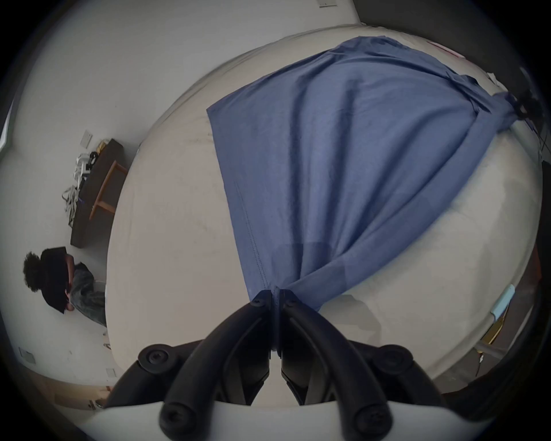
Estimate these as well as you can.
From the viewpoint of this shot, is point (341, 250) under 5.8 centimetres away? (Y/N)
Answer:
N.
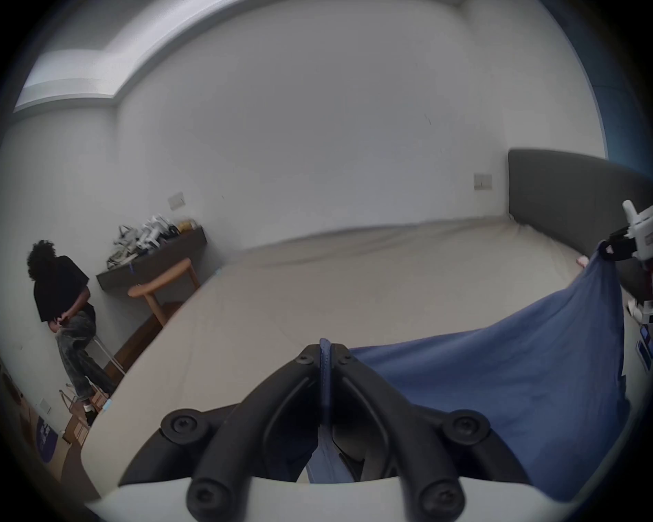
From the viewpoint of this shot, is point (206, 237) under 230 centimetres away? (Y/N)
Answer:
Y.
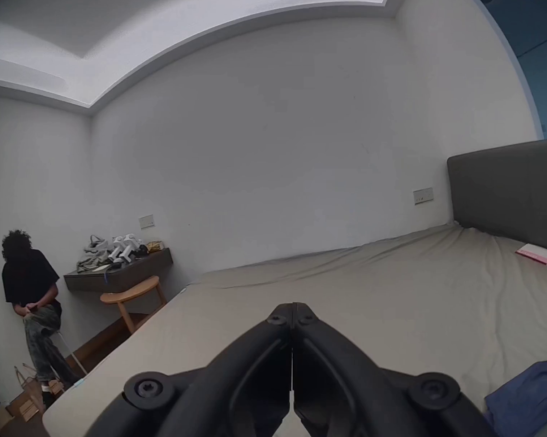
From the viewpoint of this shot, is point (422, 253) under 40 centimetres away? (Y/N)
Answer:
N.
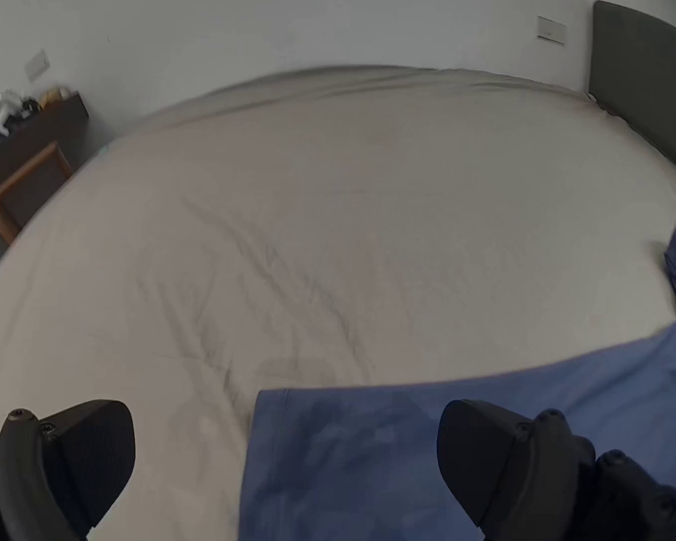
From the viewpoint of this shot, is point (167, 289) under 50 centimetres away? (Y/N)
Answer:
Y.
